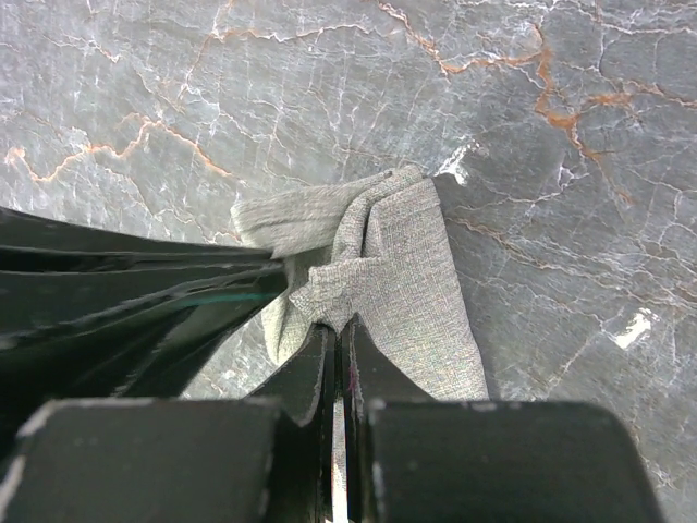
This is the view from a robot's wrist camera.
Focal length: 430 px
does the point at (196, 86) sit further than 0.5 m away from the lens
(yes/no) No
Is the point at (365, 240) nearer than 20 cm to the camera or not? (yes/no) Yes
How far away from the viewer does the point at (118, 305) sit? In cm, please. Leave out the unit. 8.8
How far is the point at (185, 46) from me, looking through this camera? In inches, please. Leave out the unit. 9.7
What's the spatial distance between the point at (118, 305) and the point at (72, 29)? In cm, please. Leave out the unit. 30.8
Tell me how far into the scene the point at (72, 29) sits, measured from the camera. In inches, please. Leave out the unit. 11.7
